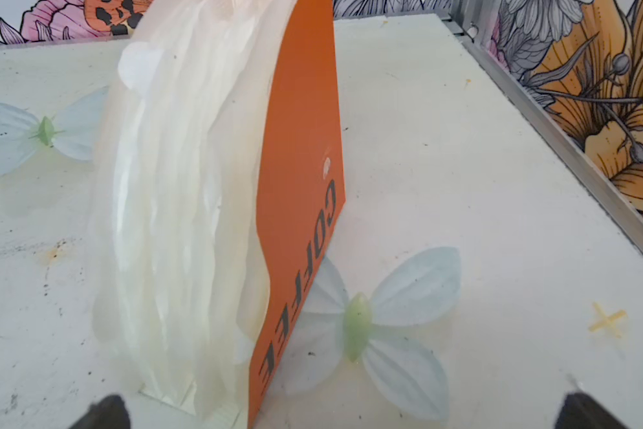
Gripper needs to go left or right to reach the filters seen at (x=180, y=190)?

left

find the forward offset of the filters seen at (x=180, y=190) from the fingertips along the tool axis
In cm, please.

6.4 cm

